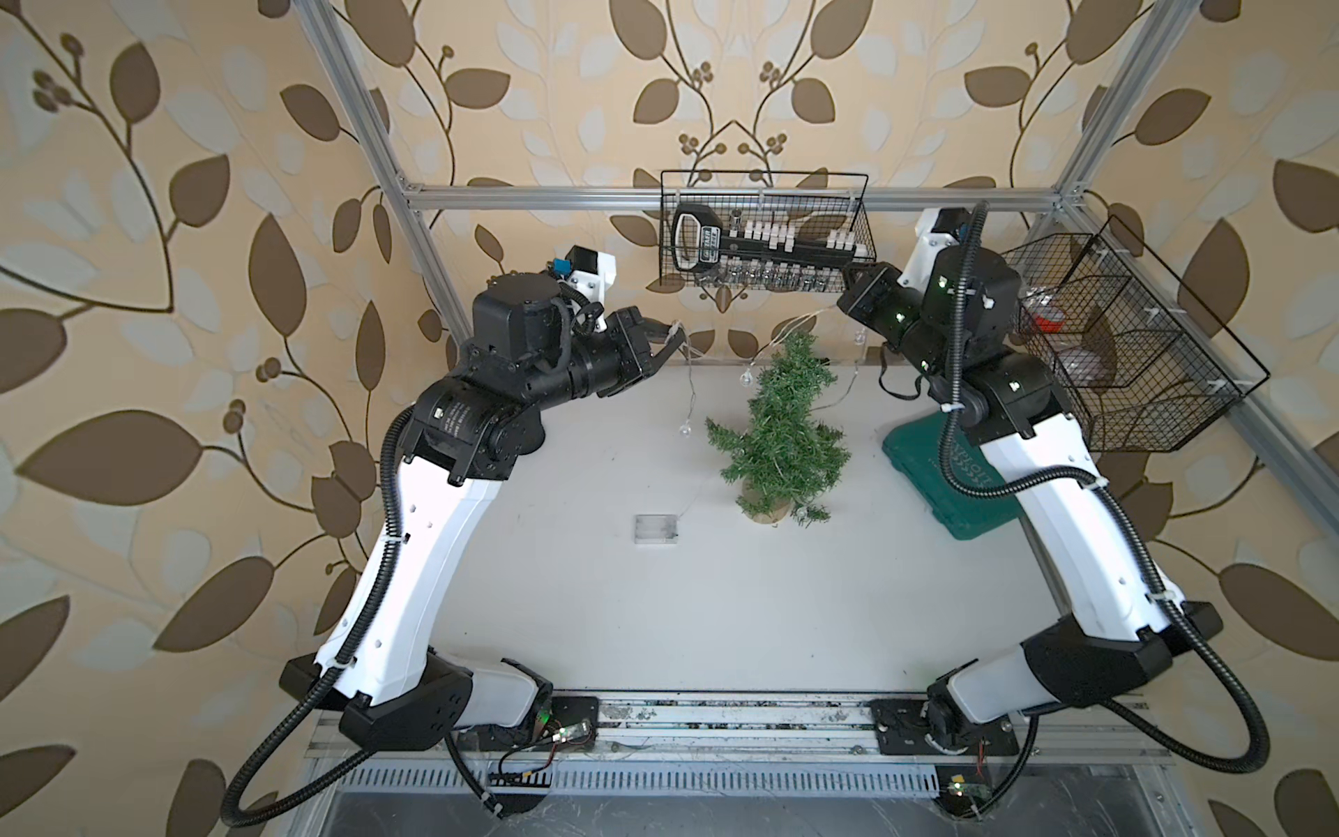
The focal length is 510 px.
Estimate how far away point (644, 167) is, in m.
0.915
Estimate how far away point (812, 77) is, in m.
0.804
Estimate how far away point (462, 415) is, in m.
0.388
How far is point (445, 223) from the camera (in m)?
1.000
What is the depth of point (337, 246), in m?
0.800
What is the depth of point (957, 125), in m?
0.846
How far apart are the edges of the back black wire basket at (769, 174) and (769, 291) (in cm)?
21.6
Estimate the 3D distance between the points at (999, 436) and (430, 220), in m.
1.022
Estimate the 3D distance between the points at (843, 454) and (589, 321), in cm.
48.6
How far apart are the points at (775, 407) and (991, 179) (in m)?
0.606
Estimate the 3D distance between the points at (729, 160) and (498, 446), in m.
0.723
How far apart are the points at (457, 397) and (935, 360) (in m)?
0.425
